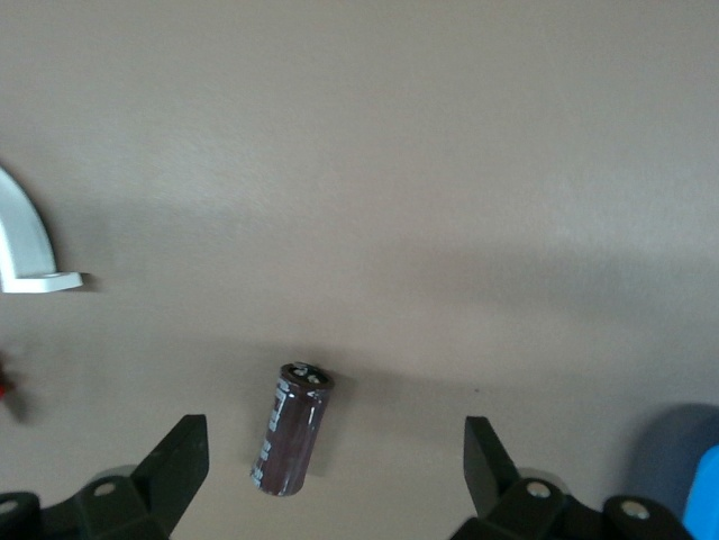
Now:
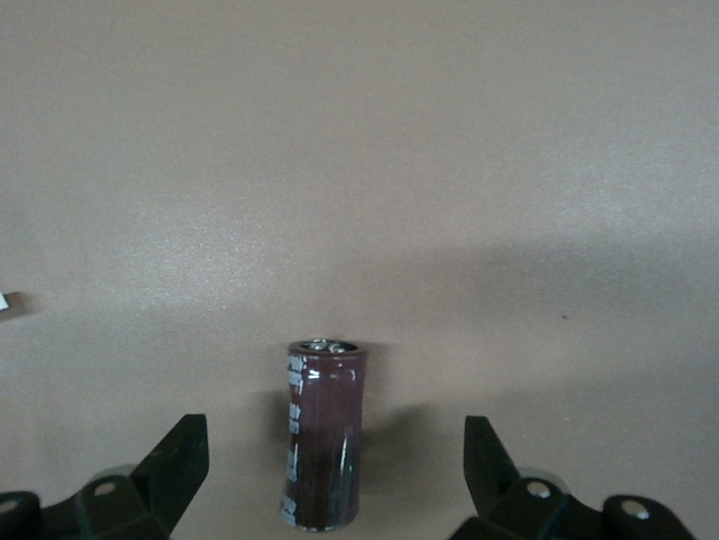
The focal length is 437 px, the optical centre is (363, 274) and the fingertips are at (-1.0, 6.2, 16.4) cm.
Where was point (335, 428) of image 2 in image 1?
[300, 433]
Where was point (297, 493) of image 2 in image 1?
[265, 468]
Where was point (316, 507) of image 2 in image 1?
[276, 481]
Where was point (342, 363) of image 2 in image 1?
[313, 394]
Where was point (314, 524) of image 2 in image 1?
[272, 490]
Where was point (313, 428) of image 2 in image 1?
[284, 432]
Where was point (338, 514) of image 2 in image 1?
[288, 488]
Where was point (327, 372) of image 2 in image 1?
[302, 398]
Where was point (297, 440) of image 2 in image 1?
[272, 435]
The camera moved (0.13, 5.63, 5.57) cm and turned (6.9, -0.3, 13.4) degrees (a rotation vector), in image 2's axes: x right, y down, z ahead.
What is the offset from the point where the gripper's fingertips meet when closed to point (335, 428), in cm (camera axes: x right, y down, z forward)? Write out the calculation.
Same point in image 1: (300, 433)
Lens distortion: small
With the camera's turn undone = (300, 433) rotated by (-6.9, 0.3, -13.4) degrees = (346, 506)
Parallax in y = 506 - 428 = 78 px
Pixels from centre = 506 - 274 = 232 px
Depth = (focal length * move down - pixels from centre * move ahead) / parallax = (437 * 5.63 - 232 * 5.57) / 78 = (2460.31 - 1292.24) / 78 = 1168.07 / 78 = 15.0 cm
Right of the camera = (x - centre x) * depth / focal length = (335 - 363) * 15.0 / 437 = -1.0 cm
Down from the camera = (y - centre y) * depth / focal length = (428 - 274) * 15.0 / 437 = 5.3 cm
Offset = (right, down, depth) - fingertips = (-1.0, 5.3, 15.0) - (-1.0, 6.2, 16.4) = (0.0, -0.9, -1.4) cm
Between the fingers? maybe
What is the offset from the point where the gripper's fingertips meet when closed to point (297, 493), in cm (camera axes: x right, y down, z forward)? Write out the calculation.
Same point in image 1: (265, 468)
Lens distortion: small
With the camera's turn undone = (265, 468) rotated by (-6.9, 0.3, -13.4) degrees = (318, 553)
Parallax in y = 553 - 493 = 60 px
Pixels from centre = 553 - 274 = 279 px
Depth = (focal length * move down - pixels from centre * move ahead) / parallax = (437 * 5.63 - 279 * 5.57) / 60 = (2460.31 - 1554.03) / 60 = 906.28 / 60 = 15.1 cm
Right of the camera = (x - centre x) * depth / focal length = (297 - 363) * 15.1 / 437 = -2.3 cm
Down from the camera = (y - centre y) * depth / focal length = (493 - 274) * 15.1 / 437 = 7.6 cm
Offset = (right, down, depth) - fingertips = (-2.3, 7.6, 15.1) - (-1.0, 6.2, 16.4) = (-1.3, 1.4, -1.3) cm
Between the fingers? maybe
